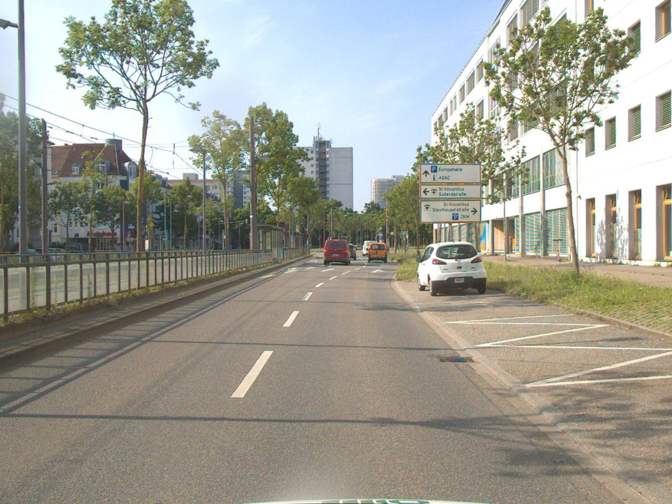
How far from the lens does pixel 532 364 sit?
8.86 m

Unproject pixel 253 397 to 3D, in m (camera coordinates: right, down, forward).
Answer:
(-0.84, 1.41, 6.90)

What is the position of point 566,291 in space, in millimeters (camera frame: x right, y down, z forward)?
(5616, 910, 16501)

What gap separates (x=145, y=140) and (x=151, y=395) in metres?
12.5

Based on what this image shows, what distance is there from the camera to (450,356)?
9.80 metres

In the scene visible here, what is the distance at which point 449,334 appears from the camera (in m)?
12.2

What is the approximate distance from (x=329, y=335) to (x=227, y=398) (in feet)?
16.5

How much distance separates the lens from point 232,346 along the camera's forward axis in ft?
33.6

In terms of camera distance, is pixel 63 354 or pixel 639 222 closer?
pixel 63 354

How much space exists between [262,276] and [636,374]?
24.6m

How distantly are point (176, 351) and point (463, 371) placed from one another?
403 centimetres

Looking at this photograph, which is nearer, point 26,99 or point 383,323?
point 26,99

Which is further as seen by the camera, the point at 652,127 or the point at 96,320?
the point at 652,127

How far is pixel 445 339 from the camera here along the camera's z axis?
11492 mm

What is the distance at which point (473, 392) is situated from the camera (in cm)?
736

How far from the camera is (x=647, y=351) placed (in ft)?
30.3

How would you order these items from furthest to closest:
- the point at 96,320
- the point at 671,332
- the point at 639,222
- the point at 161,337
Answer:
the point at 639,222 → the point at 96,320 → the point at 161,337 → the point at 671,332

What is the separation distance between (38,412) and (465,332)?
7.90 m

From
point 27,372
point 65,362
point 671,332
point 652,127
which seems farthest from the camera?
point 652,127

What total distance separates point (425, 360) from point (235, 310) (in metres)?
7.18

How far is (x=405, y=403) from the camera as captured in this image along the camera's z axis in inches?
265

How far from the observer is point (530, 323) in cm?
1270

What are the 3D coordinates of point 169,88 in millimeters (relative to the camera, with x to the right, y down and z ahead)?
(-4721, -4399, 19204)
